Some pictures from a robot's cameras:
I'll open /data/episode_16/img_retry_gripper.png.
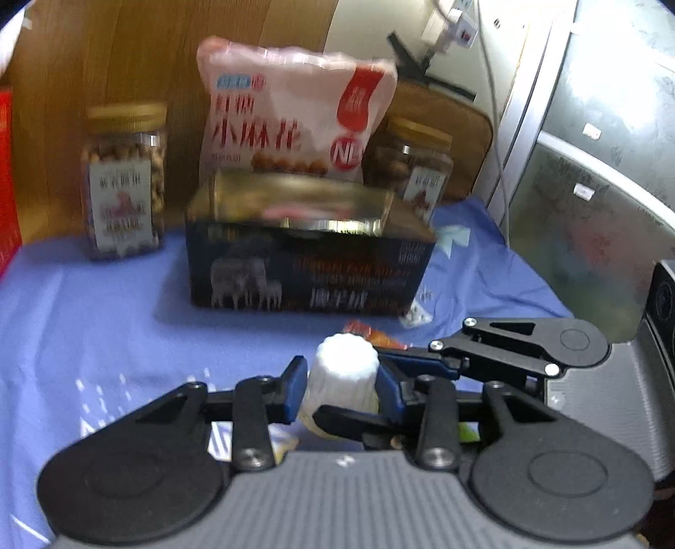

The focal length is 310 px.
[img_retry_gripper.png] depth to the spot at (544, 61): 40.3 centimetres
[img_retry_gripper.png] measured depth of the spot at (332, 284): 26.0 centimetres
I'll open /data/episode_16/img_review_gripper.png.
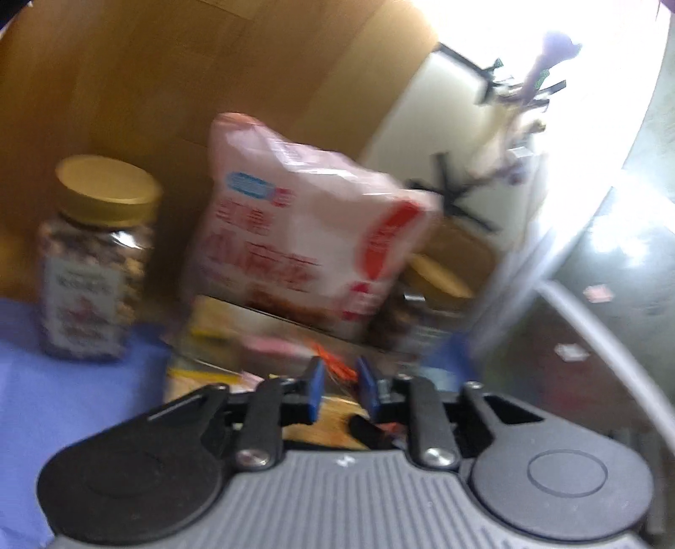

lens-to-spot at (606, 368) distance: 40.1 centimetres
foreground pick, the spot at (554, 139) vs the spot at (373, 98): The spot at (373, 98)
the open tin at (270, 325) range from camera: 26.6 centimetres
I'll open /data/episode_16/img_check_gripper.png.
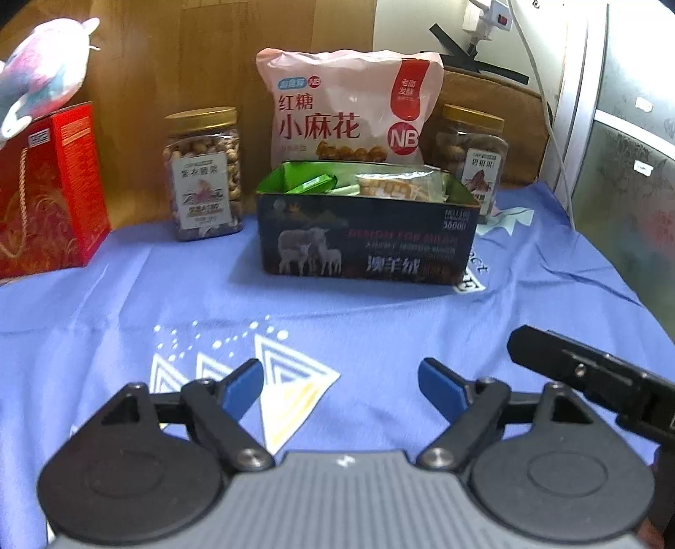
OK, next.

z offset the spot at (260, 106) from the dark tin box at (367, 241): 8.1 centimetres
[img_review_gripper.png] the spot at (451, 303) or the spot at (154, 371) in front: The spot at (154, 371)
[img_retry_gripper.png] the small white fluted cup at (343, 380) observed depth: 13.5 centimetres
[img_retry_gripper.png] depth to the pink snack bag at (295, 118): 29.7 centimetres
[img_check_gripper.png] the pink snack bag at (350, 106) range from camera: 33.0 centimetres
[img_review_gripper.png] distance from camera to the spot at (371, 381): 11.1 centimetres
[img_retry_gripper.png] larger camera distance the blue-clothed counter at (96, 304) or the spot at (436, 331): The spot at (436, 331)
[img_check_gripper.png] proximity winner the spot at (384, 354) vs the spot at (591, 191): The spot at (384, 354)
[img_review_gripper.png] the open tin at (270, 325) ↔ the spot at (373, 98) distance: 24.3 centimetres
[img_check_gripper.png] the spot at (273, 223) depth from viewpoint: 27.3 centimetres
